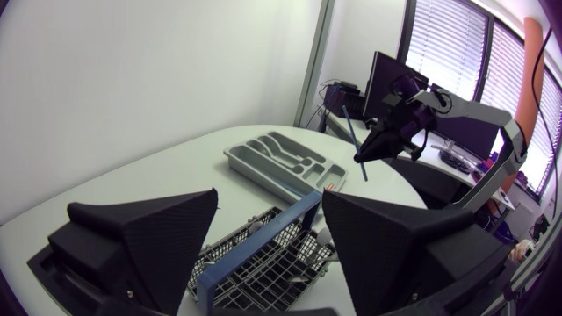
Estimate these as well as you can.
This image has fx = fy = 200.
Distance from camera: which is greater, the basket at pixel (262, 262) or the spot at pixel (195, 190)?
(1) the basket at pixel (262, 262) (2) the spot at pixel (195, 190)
(2) the spot at pixel (195, 190)

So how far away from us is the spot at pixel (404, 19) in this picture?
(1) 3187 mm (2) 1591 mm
(2) 1591 mm

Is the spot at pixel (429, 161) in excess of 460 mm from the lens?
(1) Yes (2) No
(1) Yes

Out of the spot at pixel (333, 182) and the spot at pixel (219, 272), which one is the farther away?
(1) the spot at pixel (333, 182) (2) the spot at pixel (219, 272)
(1) the spot at pixel (333, 182)

